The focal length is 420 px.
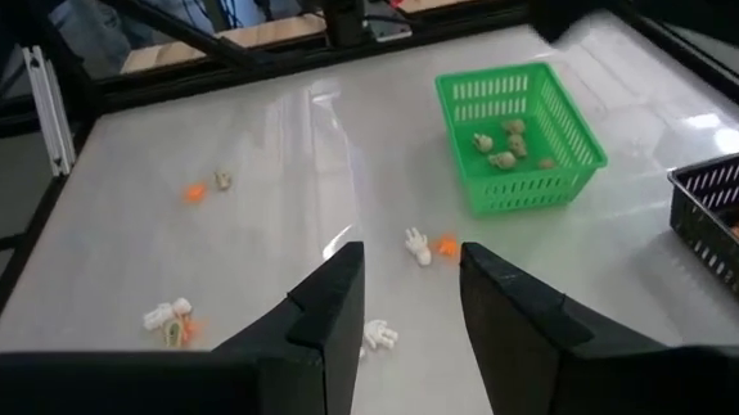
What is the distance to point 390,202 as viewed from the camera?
38.8cm

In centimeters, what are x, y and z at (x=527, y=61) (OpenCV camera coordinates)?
(19.7, -18.2, 50.8)

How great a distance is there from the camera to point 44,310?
36.7 centimetres

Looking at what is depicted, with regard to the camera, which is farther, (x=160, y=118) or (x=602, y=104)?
(x=160, y=118)

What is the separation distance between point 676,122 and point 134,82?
66.5cm

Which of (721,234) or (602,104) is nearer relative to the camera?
(721,234)

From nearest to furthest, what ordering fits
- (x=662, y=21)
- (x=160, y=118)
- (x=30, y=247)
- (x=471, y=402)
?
(x=662, y=21), (x=471, y=402), (x=30, y=247), (x=160, y=118)

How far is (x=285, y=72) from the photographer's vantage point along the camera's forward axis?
1.855 feet

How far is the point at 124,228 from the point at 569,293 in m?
0.407

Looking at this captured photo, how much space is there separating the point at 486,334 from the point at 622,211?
0.318 metres

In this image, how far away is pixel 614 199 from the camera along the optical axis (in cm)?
35.2

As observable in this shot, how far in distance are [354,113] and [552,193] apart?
0.802ft

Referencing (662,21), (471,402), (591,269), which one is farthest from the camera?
(591,269)

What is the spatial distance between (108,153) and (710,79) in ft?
2.250

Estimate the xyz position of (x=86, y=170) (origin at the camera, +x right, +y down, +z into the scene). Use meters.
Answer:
(-0.329, -0.044, 0.493)

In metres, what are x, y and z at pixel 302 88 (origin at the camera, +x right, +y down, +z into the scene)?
(-0.086, -0.155, 0.542)

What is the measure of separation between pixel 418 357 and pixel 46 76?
20.88 inches

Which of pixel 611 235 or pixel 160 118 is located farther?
pixel 160 118

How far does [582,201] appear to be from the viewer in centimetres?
35.6

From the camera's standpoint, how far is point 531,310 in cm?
7.1

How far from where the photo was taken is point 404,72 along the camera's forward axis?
53.1 centimetres

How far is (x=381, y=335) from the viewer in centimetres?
29.5

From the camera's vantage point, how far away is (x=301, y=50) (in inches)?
22.58
